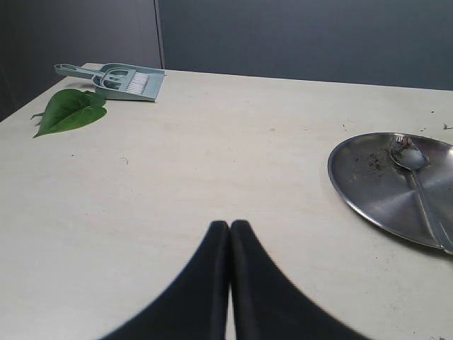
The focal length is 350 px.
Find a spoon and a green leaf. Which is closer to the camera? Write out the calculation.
Spoon: pixel (406, 155), depth ≈ 44.4 cm
Green leaf: pixel (88, 115), depth ≈ 54.7 cm
Comparison: 44.4 < 54.7
Closer: spoon
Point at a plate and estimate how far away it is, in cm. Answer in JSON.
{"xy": [376, 188], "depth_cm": 40.3}
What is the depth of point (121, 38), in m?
1.09
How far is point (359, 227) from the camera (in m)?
0.36
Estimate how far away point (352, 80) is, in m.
0.94
